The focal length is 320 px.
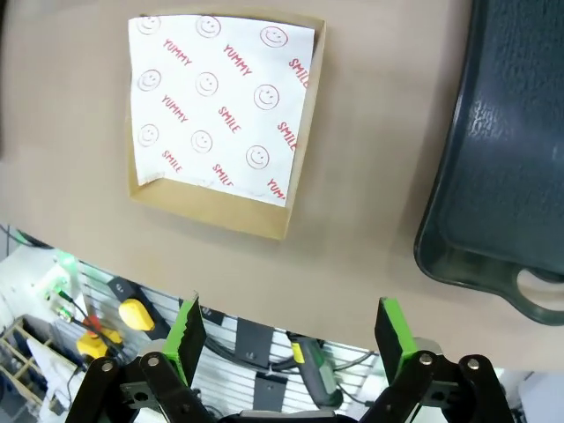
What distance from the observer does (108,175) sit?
0.270 meters

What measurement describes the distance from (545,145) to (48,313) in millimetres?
819

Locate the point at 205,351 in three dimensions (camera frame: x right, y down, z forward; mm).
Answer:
(-146, 250, 558)

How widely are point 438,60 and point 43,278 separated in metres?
0.706

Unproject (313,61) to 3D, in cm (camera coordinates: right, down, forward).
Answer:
(2.0, -10.2, 19.0)

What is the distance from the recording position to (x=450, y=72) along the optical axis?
17.5 cm

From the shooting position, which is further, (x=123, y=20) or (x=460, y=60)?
(x=123, y=20)

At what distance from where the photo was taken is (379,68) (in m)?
0.186

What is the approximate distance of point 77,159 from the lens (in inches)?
10.72

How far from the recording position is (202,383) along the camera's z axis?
61.8cm

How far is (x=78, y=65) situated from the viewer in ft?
0.758

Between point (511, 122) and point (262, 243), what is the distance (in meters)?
0.212

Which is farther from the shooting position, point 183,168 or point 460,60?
point 183,168

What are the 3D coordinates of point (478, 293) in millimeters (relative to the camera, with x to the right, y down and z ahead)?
(168, 64, 233)

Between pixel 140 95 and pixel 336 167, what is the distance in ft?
0.493

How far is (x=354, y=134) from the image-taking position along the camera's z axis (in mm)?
209

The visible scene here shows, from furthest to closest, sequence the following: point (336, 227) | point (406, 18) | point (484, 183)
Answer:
point (336, 227)
point (484, 183)
point (406, 18)

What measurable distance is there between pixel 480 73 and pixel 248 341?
489 millimetres

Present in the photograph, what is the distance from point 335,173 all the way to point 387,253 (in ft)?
0.247

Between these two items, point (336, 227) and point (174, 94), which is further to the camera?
point (336, 227)

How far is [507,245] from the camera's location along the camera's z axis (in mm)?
204

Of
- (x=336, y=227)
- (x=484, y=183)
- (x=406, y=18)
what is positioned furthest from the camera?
(x=336, y=227)

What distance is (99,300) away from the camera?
567 mm
